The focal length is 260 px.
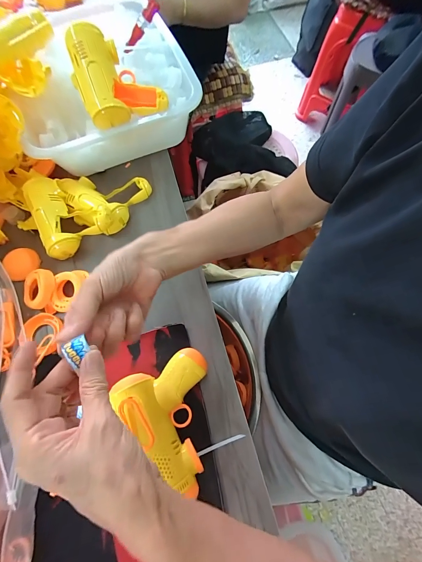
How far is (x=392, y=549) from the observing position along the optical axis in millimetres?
783

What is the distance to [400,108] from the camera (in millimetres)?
181

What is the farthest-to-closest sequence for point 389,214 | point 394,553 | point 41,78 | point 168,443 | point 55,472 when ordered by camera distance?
point 394,553, point 41,78, point 168,443, point 389,214, point 55,472

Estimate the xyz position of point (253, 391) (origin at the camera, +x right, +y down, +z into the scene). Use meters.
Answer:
(0.083, 0.212, 0.506)

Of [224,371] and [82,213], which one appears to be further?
[82,213]

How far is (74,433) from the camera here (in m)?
0.18

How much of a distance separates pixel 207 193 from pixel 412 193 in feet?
1.58

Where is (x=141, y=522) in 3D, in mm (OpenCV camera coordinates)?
(-42, 147, 161)

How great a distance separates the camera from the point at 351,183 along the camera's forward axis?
0.23 metres

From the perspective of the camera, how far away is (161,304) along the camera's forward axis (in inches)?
14.44

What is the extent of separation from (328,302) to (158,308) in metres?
0.22

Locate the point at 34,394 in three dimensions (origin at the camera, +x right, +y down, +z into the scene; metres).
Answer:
(-0.129, 0.082, 0.192)

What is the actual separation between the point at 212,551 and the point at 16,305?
38.1cm

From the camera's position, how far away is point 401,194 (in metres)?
0.18

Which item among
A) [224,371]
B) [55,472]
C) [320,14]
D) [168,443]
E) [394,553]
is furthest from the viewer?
[320,14]

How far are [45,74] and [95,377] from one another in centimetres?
46.1

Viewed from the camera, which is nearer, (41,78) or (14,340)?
(14,340)

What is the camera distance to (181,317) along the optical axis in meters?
0.37

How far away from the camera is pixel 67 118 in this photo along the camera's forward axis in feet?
1.41

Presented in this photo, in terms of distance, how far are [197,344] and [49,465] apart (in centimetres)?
21.3

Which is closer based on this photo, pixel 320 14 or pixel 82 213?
pixel 82 213

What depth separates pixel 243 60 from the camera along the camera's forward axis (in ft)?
5.29

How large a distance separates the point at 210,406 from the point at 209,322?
0.11 meters
